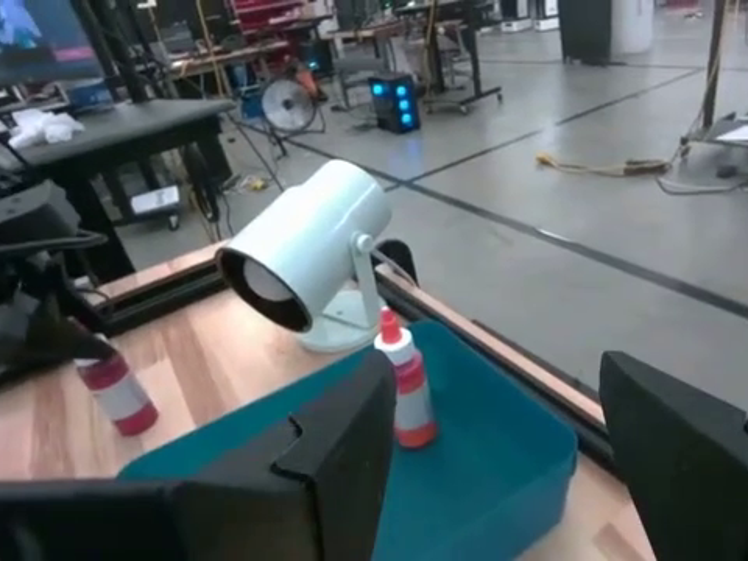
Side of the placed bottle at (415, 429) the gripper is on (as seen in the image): right
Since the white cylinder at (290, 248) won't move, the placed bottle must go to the left in the image to meet it.
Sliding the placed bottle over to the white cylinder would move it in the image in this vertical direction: up.
